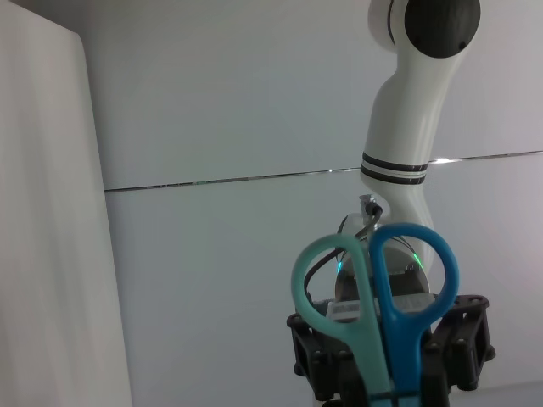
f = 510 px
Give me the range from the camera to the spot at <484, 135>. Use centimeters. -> 80.0
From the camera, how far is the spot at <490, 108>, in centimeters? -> 79.3
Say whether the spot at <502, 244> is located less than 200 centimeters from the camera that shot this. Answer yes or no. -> yes
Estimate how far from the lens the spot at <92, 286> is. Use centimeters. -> 63.0
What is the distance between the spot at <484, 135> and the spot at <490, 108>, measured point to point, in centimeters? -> 4.0
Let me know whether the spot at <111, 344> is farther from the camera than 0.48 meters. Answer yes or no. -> yes
